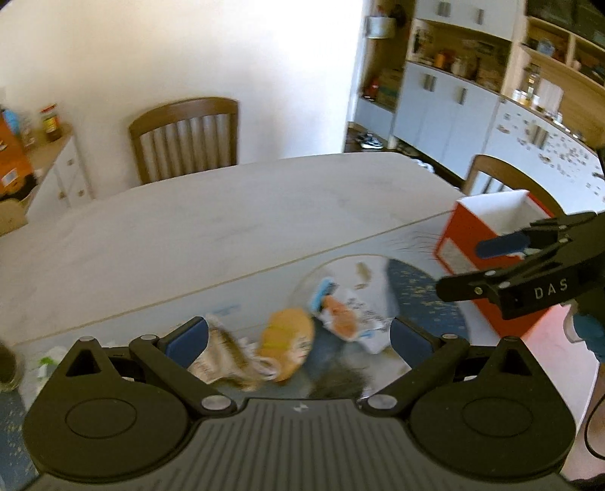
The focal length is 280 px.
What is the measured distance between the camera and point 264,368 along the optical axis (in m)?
0.24

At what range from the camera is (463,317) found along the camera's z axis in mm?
353

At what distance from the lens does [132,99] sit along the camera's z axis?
83.7 centimetres

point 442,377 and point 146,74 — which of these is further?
point 146,74

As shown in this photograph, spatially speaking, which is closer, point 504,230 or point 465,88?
point 504,230

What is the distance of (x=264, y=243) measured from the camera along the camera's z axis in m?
0.43

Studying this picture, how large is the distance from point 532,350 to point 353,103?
3.12 m

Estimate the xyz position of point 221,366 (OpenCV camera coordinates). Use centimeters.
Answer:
(-7.4, 10.8, 24.3)

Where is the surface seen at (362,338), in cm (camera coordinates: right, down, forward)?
(6.8, 9.7, 30.1)

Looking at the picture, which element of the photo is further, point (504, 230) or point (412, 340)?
point (504, 230)

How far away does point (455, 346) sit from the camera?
0.08 m

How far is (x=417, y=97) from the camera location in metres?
2.10

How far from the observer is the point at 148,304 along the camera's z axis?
1.066ft

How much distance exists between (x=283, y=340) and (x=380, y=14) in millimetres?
3218

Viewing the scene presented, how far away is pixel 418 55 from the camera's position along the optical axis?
199.1cm

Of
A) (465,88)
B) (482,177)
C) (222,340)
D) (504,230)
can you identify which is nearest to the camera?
(222,340)

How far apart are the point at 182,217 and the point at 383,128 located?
8.891 ft

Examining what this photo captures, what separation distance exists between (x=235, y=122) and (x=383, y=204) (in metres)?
0.80

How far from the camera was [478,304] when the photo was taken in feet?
1.20

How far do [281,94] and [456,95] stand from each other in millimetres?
1552

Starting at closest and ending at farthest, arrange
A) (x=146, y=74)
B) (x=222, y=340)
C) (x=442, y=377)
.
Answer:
(x=442, y=377), (x=222, y=340), (x=146, y=74)

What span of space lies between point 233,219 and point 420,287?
314mm

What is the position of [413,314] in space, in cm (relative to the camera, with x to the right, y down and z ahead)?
(15.1, 8.5, 35.3)
